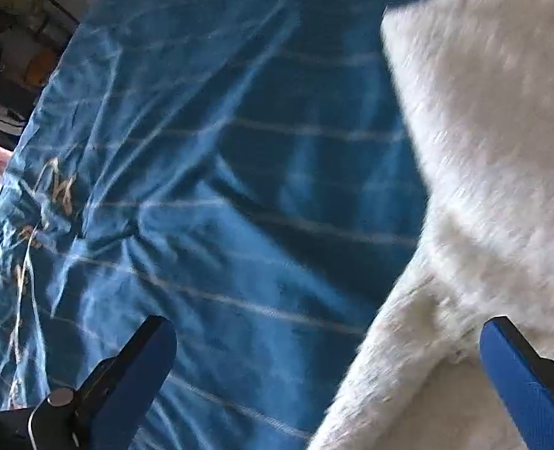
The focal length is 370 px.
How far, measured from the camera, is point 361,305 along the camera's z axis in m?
0.204

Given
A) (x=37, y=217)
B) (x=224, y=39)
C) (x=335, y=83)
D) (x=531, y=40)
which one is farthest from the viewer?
(x=37, y=217)

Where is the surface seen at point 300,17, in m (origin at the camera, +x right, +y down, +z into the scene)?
(0.016, -0.182, 0.289)

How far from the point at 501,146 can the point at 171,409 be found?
0.269 meters

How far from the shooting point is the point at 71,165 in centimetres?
39.5

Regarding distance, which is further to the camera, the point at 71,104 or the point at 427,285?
the point at 71,104

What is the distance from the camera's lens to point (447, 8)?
17.8 centimetres

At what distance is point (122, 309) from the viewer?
291 mm

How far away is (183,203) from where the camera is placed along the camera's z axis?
28.7 centimetres

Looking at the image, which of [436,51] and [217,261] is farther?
[217,261]

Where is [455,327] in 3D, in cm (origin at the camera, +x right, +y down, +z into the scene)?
(8.6, 5.1, 16.2)

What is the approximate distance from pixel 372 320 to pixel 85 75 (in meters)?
0.487

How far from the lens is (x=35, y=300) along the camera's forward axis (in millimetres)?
360

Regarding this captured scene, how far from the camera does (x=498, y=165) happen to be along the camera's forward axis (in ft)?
0.521

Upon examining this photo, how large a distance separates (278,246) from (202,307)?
2.78 inches

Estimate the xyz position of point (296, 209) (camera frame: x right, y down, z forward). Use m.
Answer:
(0.013, -0.010, 0.241)

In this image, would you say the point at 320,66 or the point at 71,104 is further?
the point at 71,104

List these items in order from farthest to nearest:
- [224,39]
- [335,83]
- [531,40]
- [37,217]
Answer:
[37,217], [224,39], [335,83], [531,40]

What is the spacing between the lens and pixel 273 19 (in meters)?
0.304

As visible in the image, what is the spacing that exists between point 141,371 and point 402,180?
18.3 cm

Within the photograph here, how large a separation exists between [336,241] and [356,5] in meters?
0.200

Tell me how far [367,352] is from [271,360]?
0.066 m

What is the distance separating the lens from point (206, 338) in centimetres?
24.3
